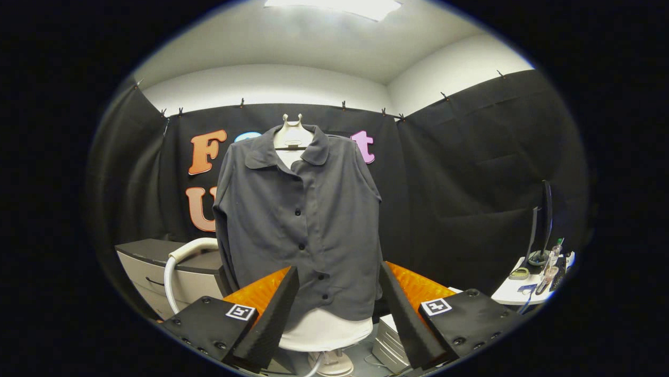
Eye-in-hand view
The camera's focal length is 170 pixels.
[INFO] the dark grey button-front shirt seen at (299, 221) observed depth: 16.9 in
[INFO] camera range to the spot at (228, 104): 44.8 in
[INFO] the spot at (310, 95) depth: 57.1 in
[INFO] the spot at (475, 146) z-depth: 33.4 in
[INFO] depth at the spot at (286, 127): 21.2 in
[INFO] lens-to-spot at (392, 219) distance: 49.8 in
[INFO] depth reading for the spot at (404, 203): 52.0 in
